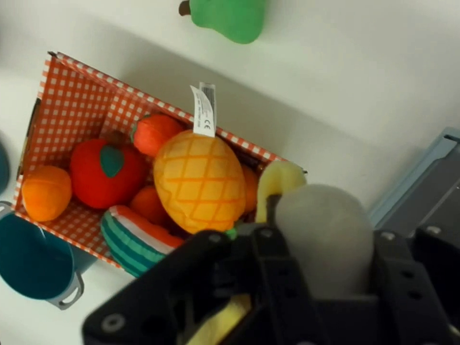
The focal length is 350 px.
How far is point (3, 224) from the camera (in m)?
0.42
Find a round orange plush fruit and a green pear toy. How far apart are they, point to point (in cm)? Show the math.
Round orange plush fruit: pixel (199, 181), depth ≈ 29.7 cm
Green pear toy: pixel (233, 17), depth ≈ 33.7 cm
Difference across the image ≈ 15.9 cm
Depth difference = 33.7 - 29.7 = 4.0 cm
Straight-line distance = √(difference across the image² + depth difference²) = √(15.9² + 4.0²) = 16.4 cm
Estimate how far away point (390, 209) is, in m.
0.36
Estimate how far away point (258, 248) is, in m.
0.12
